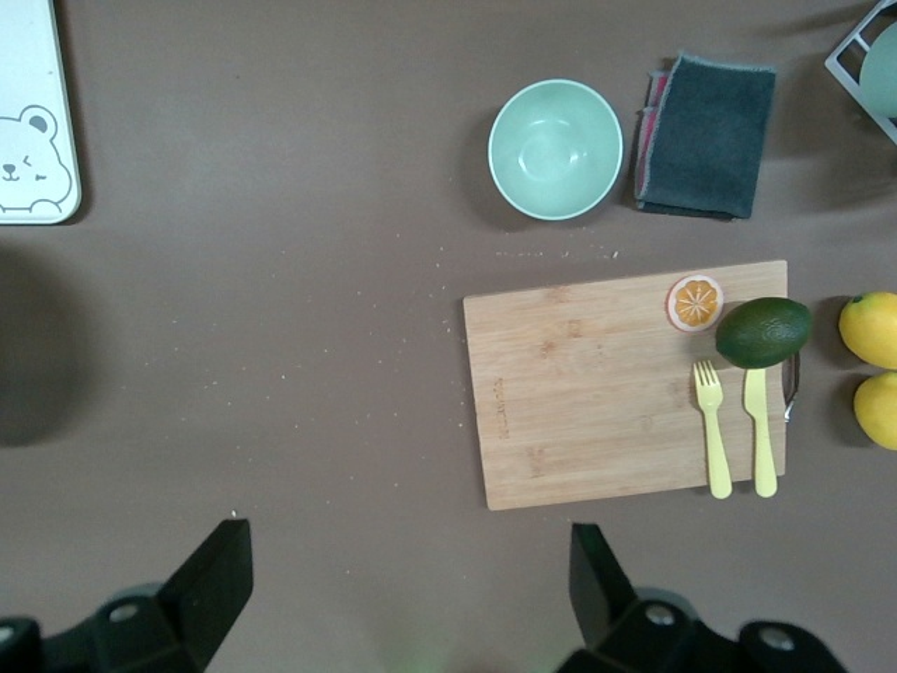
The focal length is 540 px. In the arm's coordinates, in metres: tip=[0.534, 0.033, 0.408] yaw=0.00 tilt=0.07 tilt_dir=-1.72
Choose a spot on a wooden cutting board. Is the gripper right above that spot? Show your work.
Wooden cutting board: at (625, 386)
Where the gripper would land: (441, 324)
Gap right in the picture ≈ 0.191 m
Gap up in the picture ≈ -0.064 m
Picture right, in the arm's axes = (cos(yaw), sin(yaw)) = (cos(0.00), sin(0.00)) = (1.000, 0.000)
Picture up, in the arm's axes = (-sin(yaw), cos(yaw)) = (0.000, 1.000)
Move = gap right * picture right + gap up * picture up = 0.191 * (1.000, 0.000) + (-0.064) * (0.000, 1.000) = (0.191, -0.064) m
New position = tip + move = (0.534, 0.033) + (0.191, -0.064) = (0.725, -0.031) m
Length of the move = sqrt(0.191^2 + (-0.064)^2) = 0.201 m
Lined up (within 0.02 m)? 0.201 >= 0.02, so no
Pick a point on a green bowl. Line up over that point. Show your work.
Green bowl: at (554, 149)
Where the gripper would land: (441, 324)
Gap right in the picture ≈ 0.110 m
Gap up in the picture ≈ 0.171 m
Picture right, in the arm's axes = (cos(yaw), sin(yaw)) = (cos(0.00), sin(0.00)) = (1.000, 0.000)
Picture up, in the arm's axes = (-sin(yaw), cos(yaw)) = (0.000, 1.000)
Move = gap right * picture right + gap up * picture up = 0.110 * (1.000, 0.000) + 0.171 * (0.000, 1.000) = (0.110, 0.171) m
New position = tip + move = (0.534, 0.033) + (0.110, 0.171) = (0.644, 0.204) m
Length of the move = sqrt(0.110^2 + 0.171^2) = 0.203 m
Lined up already (within 0.02 m)? 0.203 >= 0.02, so no
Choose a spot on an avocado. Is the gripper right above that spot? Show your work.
Avocado: at (761, 330)
Where the gripper would land: (441, 324)
Gap right in the picture ≈ 0.296 m
Gap up in the picture ≈ 0.004 m
Picture right, in the arm's axes = (cos(yaw), sin(yaw)) = (cos(0.00), sin(0.00)) = (1.000, 0.000)
Picture up, in the arm's axes = (-sin(yaw), cos(yaw)) = (0.000, 1.000)
Move = gap right * picture right + gap up * picture up = 0.296 * (1.000, 0.000) + 0.004 * (0.000, 1.000) = (0.296, 0.004) m
New position = tip + move = (0.534, 0.033) + (0.296, 0.004) = (0.830, 0.037) m
Length of the move = sqrt(0.296^2 + 0.004^2) = 0.296 m
Lined up (within 0.02 m)? 0.296 >= 0.02, so no
